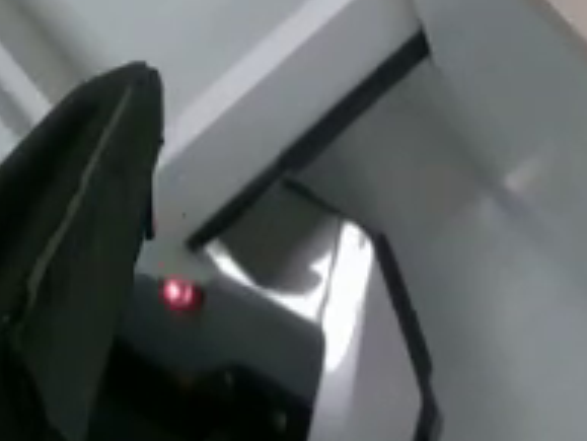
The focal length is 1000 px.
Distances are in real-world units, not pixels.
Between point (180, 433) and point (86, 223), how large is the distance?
0.873 meters

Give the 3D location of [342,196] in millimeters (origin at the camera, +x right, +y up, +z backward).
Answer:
(58, 28, -1111)

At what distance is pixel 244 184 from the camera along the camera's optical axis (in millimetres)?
743

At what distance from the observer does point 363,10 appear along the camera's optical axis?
25.00 inches

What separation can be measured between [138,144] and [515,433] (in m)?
0.995

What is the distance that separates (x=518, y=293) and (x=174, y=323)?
1.200 ft

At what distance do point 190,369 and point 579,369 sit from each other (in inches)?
15.77

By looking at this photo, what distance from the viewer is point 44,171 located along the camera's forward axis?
0.105 m

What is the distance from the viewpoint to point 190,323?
3.005 ft

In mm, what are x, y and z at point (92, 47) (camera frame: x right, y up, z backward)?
(-145, 131, -773)

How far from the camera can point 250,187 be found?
0.758 meters

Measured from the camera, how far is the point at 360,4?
0.627 meters

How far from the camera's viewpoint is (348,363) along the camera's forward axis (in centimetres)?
86.0

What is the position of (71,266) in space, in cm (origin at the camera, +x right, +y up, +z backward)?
(-2.0, -0.4, -10.1)

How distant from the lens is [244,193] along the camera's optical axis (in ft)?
2.494

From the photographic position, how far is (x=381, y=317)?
865 millimetres
